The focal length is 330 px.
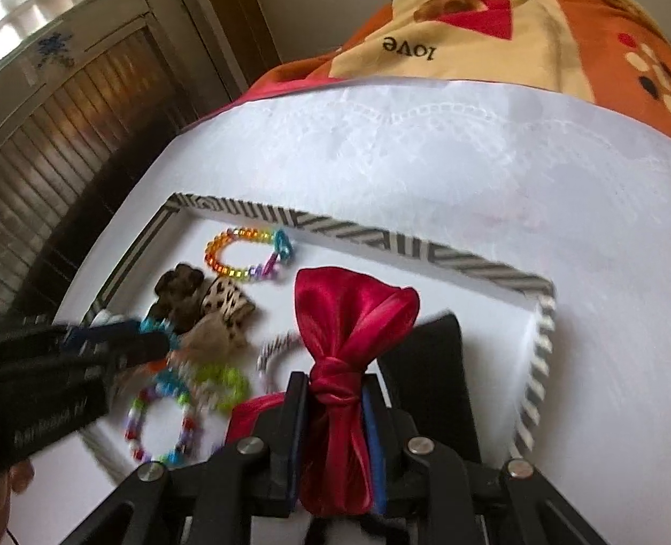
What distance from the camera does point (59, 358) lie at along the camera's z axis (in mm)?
93

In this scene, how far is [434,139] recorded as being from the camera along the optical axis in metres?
0.238

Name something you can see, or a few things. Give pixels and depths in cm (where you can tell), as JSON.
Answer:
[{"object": "orange blanket", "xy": [531, 24]}, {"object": "red satin bow", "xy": [352, 307], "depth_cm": 12.1}]

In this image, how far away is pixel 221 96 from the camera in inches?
22.71

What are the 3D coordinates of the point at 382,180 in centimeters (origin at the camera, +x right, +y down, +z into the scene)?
(3.6, -7.2, 24.6)

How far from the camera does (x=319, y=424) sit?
0.100m

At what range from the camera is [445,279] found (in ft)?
0.687

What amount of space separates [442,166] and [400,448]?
21.2 cm

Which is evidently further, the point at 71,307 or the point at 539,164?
the point at 71,307

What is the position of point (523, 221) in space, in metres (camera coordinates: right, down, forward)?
(0.132, -0.038, 0.203)

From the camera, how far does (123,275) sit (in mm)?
258

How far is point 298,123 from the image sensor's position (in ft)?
0.956

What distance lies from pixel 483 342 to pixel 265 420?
0.149 metres

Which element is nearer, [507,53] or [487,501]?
[487,501]

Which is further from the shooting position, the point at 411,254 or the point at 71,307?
the point at 71,307

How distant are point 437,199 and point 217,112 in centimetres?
29.5

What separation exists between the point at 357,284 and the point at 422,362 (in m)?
0.064

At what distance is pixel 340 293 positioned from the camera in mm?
123
